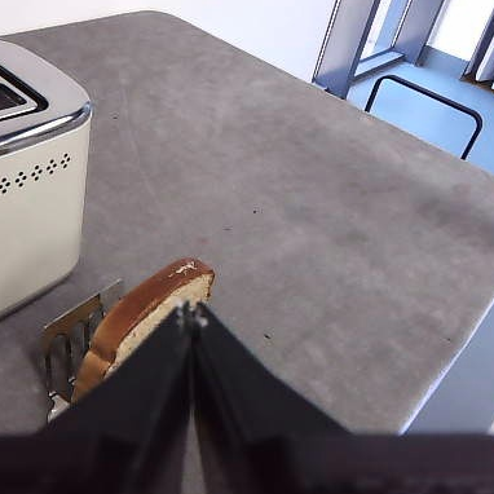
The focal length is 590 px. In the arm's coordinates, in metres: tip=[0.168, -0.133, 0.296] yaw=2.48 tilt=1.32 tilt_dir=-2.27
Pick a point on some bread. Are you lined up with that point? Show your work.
Bread: pixel (149, 307)
Going straight down, the gripper lands: below the picture
Offset right in the picture ≈ -0.002 m
Offset up in the picture ≈ 0.152 m
Picture right, in the arm's axes = (cos(yaw), sin(yaw)) = (cos(2.48), sin(2.48)) = (-0.789, 0.614)
Picture up, in the arm's axes = (-sin(yaw), cos(yaw)) = (-0.614, -0.789)
Move = offset right · picture right + offset up · picture up = -0.002 · (-0.789, 0.614) + 0.152 · (-0.614, -0.789) = (-0.092, -0.121) m
Target = tip + move = (0.168, -0.133) + (-0.092, -0.121) = (0.076, -0.254) m
Distance to move = √((-0.092)² + (-0.121)²) = 0.152 m
Lined up (within 0.02 m)? 0.152 ≥ 0.02, so no
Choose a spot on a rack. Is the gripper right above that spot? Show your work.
Rack: pixel (73, 338)
Going straight down, the gripper lands: below the picture
Offset right in the picture ≈ -0.055 m
Offset up in the picture ≈ 0.235 m
Picture right, in the arm's axes = (cos(yaw), sin(yaw)) = (cos(2.48), sin(2.48)) = (-0.789, 0.614)
Picture up, in the arm's axes = (-sin(yaw), cos(yaw)) = (-0.614, -0.789)
Move = offset right · picture right + offset up · picture up = -0.055 · (-0.789, 0.614) + 0.235 · (-0.614, -0.789) = (-0.101, -0.219) m
Target = tip + move = (0.168, -0.133) + (-0.101, -0.219) = (0.067, -0.352) m
Distance to move = √((-0.101)² + (-0.219)²) = 0.241 m
Lined up (within 0.02 m)? 0.241 ≥ 0.02, so no
